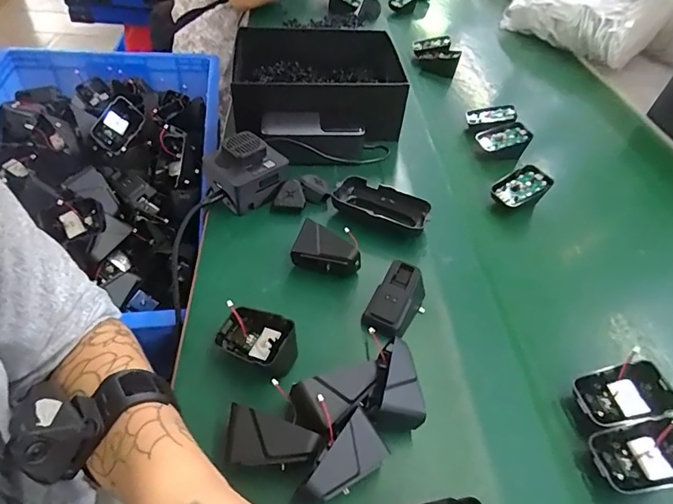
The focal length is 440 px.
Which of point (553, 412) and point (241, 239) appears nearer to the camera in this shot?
point (553, 412)

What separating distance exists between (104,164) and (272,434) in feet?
1.453

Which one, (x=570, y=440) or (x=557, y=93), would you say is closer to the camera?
(x=570, y=440)

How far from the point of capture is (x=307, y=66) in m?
0.703

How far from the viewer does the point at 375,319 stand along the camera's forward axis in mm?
402

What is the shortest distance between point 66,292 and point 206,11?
87.6 cm

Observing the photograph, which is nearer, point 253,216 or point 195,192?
point 253,216

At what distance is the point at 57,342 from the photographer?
11.64 inches

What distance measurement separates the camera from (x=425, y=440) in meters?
0.393

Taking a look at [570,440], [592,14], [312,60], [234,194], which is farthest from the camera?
[592,14]

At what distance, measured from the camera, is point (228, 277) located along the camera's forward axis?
0.446m

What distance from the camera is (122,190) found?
53.9 cm

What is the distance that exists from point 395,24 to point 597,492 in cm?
102.4

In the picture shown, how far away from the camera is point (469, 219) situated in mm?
710

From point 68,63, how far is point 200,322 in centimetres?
72.5

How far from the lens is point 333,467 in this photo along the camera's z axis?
0.288 metres

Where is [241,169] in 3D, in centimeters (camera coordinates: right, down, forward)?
(-10.8, -9.3, 49.2)

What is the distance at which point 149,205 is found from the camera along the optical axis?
22.90 inches

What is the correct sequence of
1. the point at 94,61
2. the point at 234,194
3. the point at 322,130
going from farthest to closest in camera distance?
the point at 94,61 → the point at 322,130 → the point at 234,194

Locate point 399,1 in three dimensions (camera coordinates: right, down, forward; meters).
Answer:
(0.149, -0.595, 1.048)

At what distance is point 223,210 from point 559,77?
34.17 inches

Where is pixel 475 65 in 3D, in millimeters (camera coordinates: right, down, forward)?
(326, -440, 1043)

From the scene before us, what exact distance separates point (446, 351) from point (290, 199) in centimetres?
23.8
